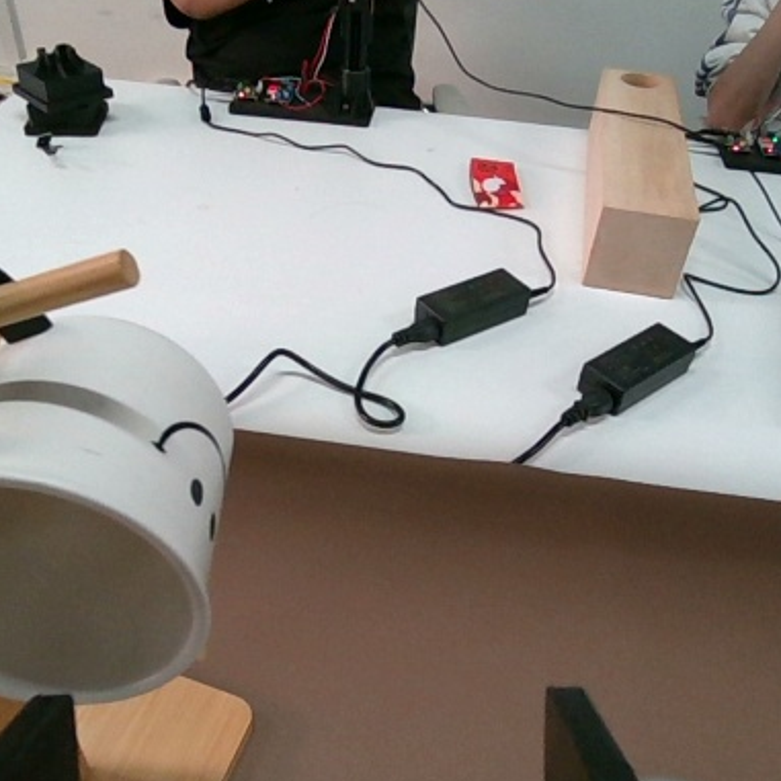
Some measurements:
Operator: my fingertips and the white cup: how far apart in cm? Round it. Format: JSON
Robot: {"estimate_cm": 12}
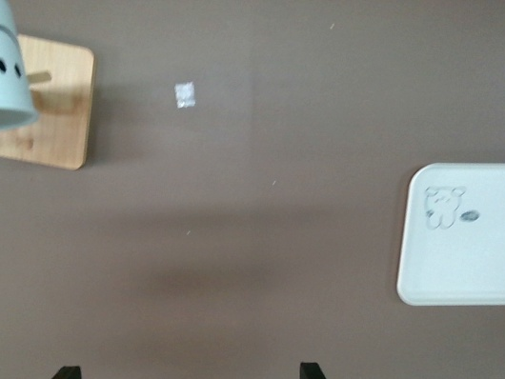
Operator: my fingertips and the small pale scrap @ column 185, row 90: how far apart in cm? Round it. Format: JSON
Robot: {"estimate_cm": 43}
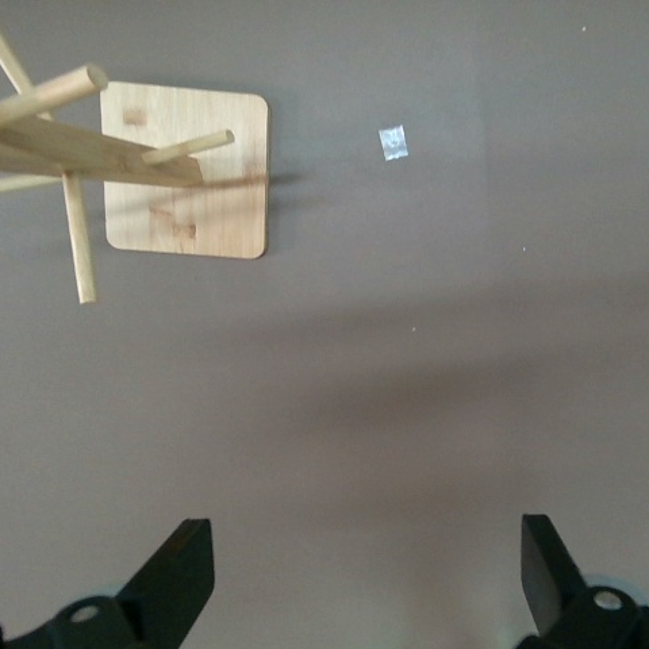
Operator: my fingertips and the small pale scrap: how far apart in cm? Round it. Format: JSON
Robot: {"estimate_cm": 44}
